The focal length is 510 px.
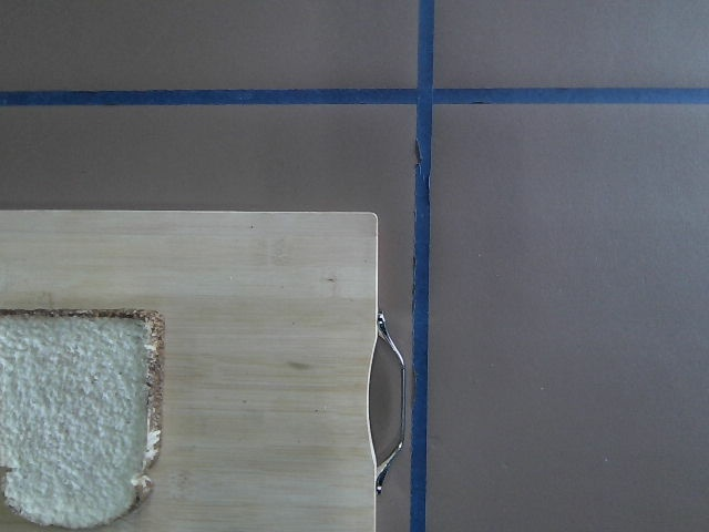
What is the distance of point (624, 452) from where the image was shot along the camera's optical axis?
337 millimetres

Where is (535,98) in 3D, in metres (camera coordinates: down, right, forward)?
(-0.111, 0.120, 0.341)

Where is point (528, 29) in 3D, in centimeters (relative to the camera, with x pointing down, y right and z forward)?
(-15.7, 11.6, 34.2)

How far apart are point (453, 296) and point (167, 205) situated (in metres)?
0.204

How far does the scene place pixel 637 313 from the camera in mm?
338

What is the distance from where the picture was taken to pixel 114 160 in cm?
35.3

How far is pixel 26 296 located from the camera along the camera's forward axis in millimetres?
341

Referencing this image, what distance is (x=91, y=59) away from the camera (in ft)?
1.165

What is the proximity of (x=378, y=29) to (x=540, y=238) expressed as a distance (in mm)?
178

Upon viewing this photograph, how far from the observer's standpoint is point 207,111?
13.83 inches

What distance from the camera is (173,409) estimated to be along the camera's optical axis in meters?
0.337

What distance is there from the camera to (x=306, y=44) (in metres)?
0.349

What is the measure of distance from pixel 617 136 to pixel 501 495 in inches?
9.86

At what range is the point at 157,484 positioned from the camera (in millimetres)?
337

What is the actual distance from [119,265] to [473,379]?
0.812 ft

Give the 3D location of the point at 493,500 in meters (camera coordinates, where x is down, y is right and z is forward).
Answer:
(0.157, 0.091, 0.340)

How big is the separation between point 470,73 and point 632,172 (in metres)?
0.125

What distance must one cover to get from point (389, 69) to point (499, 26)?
0.079m
